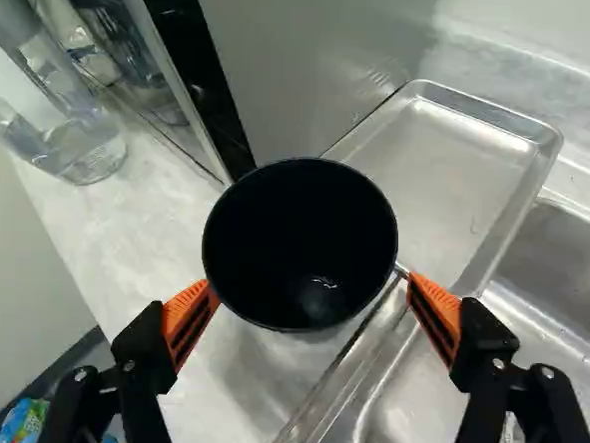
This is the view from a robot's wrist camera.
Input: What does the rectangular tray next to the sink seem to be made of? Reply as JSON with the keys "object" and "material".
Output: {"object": "tray", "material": "metal"}
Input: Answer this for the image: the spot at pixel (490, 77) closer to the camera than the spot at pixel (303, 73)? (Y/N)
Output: N
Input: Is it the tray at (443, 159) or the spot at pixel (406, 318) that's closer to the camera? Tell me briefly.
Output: The spot at pixel (406, 318) is closest.
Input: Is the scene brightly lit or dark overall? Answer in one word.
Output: Bright
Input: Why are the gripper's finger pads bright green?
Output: The gripper's finger pads are actually orange, not green.
